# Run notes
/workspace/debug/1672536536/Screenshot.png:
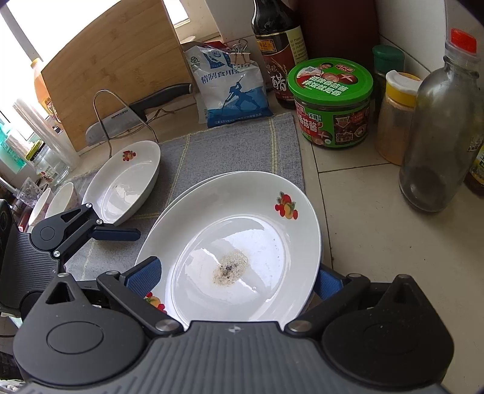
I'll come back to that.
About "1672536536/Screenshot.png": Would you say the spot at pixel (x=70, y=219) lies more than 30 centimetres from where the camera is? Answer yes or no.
No
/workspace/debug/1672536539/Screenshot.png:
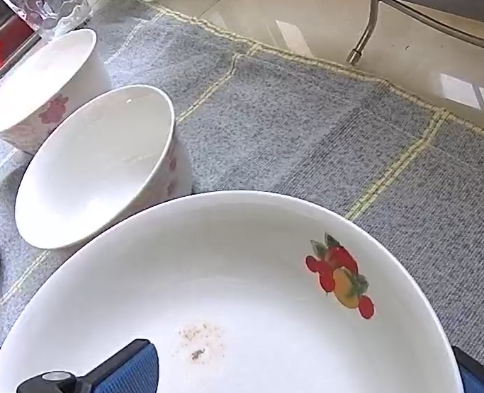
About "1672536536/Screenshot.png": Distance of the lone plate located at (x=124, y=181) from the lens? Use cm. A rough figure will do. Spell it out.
Thirty-seven centimetres
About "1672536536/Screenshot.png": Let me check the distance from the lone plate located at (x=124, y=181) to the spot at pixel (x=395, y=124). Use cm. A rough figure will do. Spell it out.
Forty-one centimetres
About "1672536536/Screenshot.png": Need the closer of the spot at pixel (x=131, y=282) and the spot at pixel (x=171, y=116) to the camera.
The spot at pixel (x=131, y=282)
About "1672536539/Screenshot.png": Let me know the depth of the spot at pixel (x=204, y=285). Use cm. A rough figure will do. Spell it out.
Eighteen centimetres
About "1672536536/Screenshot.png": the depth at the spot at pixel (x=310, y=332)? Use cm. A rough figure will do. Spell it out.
Five centimetres
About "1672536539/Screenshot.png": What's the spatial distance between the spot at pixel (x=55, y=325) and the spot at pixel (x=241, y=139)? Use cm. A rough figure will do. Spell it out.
Seventeen centimetres
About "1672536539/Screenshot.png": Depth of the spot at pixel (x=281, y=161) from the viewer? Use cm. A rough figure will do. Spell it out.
Twenty-nine centimetres
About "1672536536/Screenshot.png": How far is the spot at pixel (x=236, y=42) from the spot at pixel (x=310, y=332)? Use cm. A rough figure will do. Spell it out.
Forty-three centimetres
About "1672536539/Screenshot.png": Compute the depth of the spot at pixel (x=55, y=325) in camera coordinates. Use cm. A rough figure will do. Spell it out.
Eighteen centimetres
